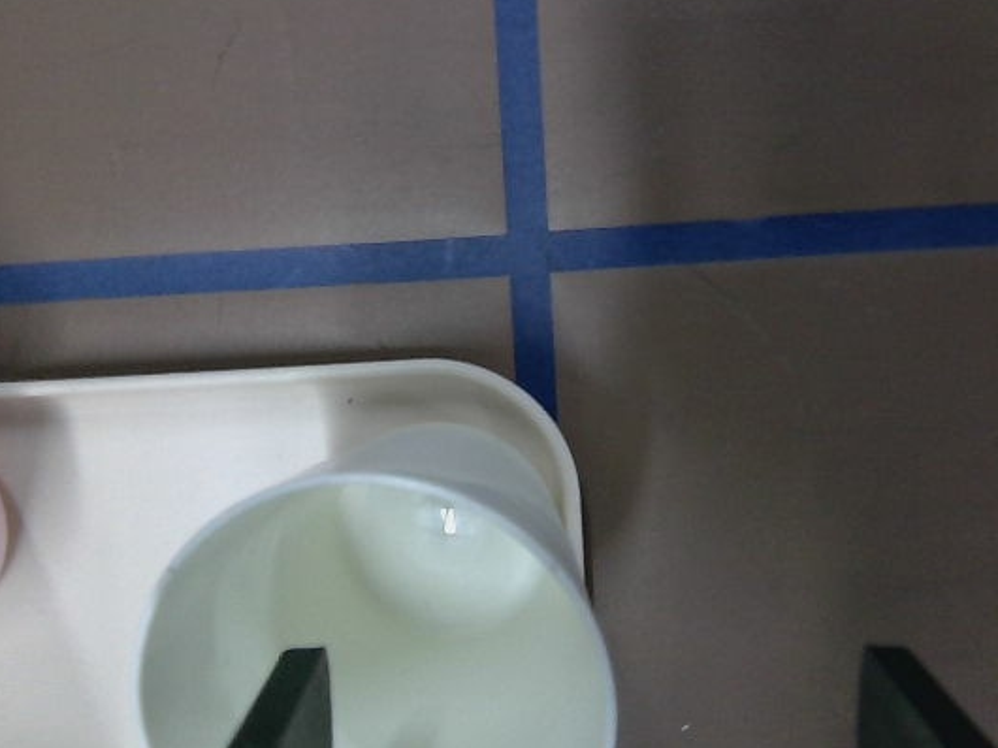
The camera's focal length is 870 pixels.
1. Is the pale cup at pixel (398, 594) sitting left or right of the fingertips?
Relative to the end effector, the pale cup at pixel (398, 594) falls on the left.
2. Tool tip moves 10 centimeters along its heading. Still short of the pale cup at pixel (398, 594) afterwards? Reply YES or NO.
NO
